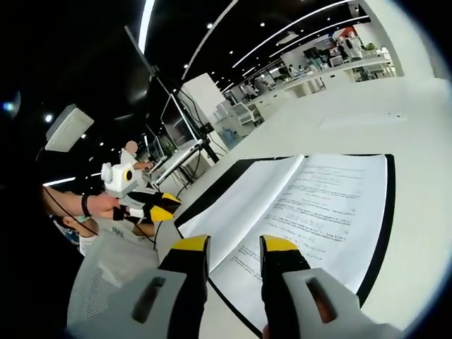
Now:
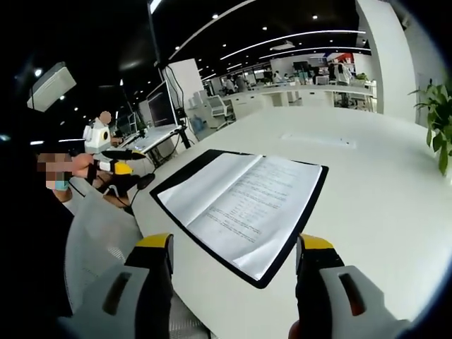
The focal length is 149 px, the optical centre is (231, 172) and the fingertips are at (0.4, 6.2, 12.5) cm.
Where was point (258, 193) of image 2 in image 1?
[311, 217]
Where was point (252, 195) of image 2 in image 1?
[301, 221]
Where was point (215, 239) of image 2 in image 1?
[245, 299]
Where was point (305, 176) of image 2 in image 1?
[369, 175]
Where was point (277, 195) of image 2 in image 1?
[338, 215]
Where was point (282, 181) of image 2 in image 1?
[340, 190]
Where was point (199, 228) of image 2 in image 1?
[225, 277]
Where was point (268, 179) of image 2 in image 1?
[319, 191]
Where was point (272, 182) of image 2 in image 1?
[326, 195]
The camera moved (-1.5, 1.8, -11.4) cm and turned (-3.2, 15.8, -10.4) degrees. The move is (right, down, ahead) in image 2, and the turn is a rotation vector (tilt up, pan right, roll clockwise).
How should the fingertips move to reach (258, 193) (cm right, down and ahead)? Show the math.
Match in image 1: (311, 217)
Lens distortion: too large to triangulate
Depth by eye ≈ 31.3 cm
Right of the camera = (x - centre x) × depth / focal length = (258 - 231) × 31.3 / 149 = 5.7 cm
Down from the camera = (y - centre y) × depth / focal length = (193 - 172) × 31.3 / 149 = 4.4 cm
Offset = (right, down, depth) - fingertips = (5.7, 4.4, 31.3) - (0.4, 6.2, 12.5) = (5.3, -1.8, 18.8) cm
Between the fingers? no
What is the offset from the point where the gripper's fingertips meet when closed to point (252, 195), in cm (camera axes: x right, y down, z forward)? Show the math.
Match in image 1: (301, 221)
Lens distortion: too large to triangulate
Depth by eye ≈ 31.5 cm
Right of the camera = (x - centre x) × depth / focal length = (252 - 231) × 31.5 / 149 = 4.4 cm
Down from the camera = (y - centre y) × depth / focal length = (195 - 172) × 31.5 / 149 = 4.9 cm
Offset = (right, down, depth) - fingertips = (4.4, 4.9, 31.5) - (0.4, 6.2, 12.5) = (4.0, -1.3, 19.0) cm
Between the fingers? no
